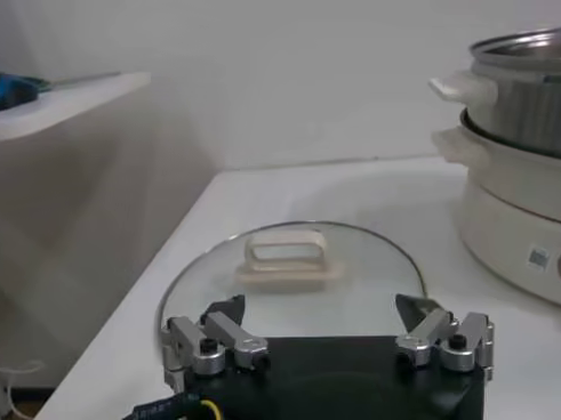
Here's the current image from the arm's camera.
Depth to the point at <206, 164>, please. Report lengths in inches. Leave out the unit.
30.6

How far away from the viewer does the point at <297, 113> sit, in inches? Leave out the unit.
27.8

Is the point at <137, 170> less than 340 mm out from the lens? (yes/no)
No

